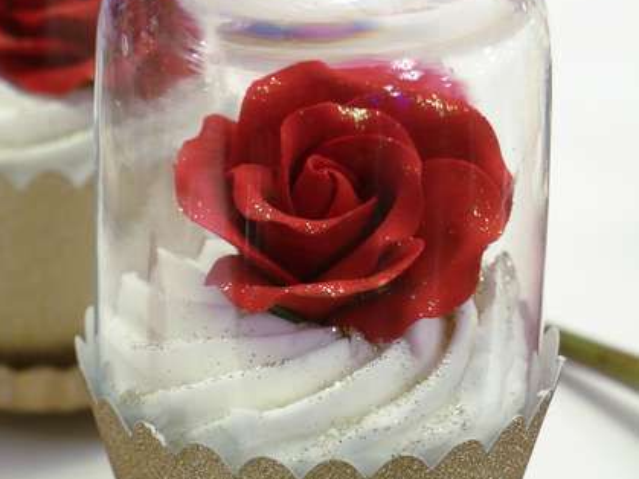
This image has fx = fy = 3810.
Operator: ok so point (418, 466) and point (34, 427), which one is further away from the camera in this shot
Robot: point (34, 427)
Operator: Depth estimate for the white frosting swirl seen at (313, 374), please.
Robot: about 62.3 centimetres
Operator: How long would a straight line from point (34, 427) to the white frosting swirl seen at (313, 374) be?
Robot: about 14.2 centimetres
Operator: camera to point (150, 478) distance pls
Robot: about 63.5 centimetres
